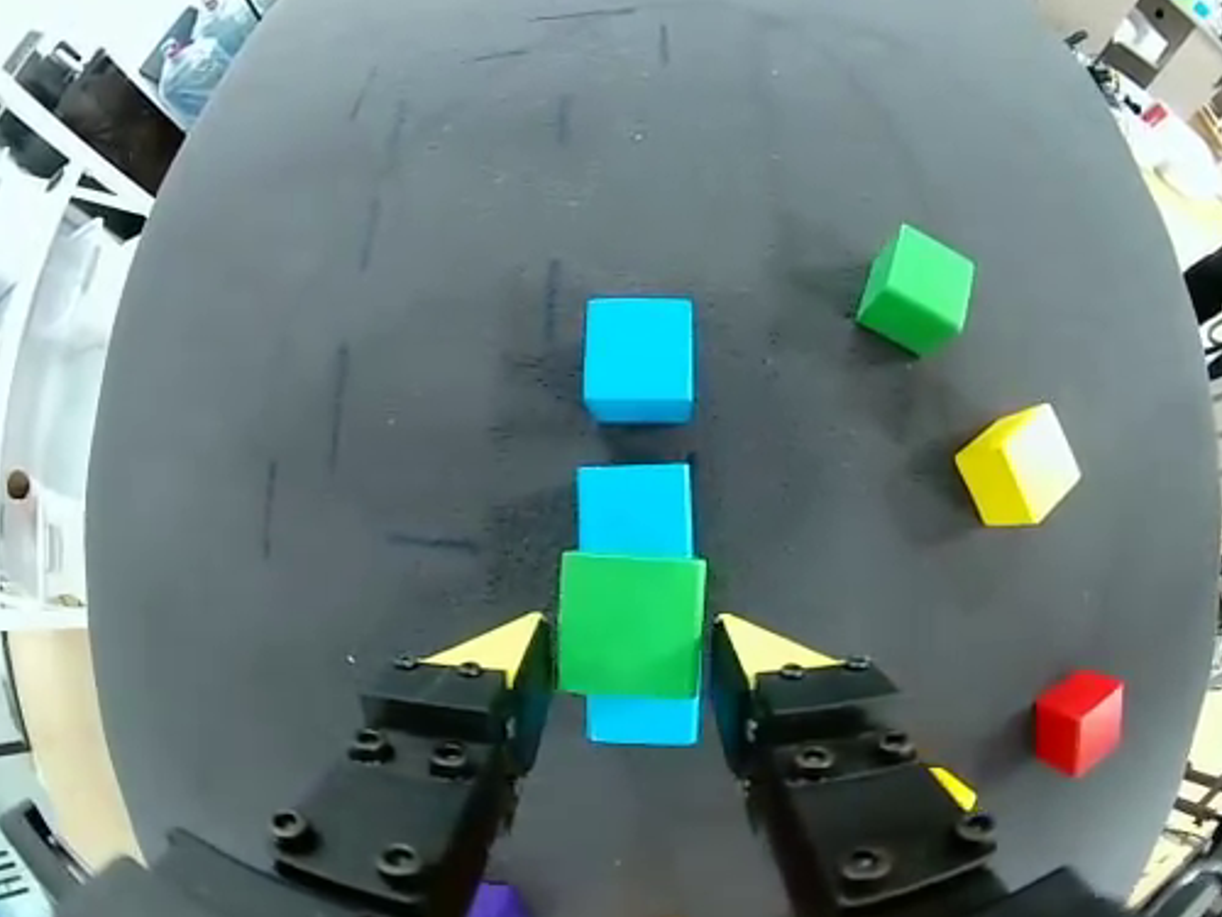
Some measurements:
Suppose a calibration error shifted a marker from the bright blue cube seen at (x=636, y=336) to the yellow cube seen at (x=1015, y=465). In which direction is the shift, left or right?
right
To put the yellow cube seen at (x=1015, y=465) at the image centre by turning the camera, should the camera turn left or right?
right
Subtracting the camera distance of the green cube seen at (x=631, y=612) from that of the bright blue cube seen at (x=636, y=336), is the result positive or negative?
positive
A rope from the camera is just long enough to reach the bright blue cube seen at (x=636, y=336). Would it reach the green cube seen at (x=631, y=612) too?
yes
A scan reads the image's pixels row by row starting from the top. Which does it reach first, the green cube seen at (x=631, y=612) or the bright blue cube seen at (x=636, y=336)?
the bright blue cube
